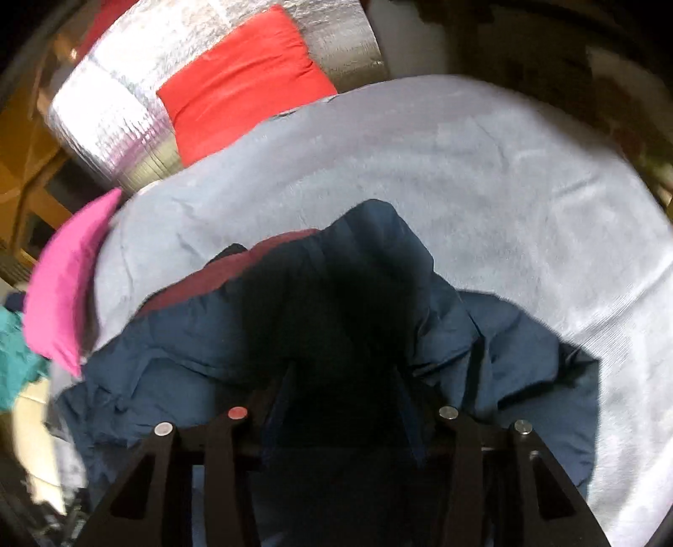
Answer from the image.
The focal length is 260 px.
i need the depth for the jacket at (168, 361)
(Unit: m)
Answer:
0.130 m.
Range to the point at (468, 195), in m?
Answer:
0.177 m.
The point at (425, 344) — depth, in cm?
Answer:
10.9 cm.
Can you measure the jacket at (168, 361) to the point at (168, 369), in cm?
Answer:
0.5 cm.
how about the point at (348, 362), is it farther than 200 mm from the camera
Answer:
No.
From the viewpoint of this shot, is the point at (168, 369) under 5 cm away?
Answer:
No.
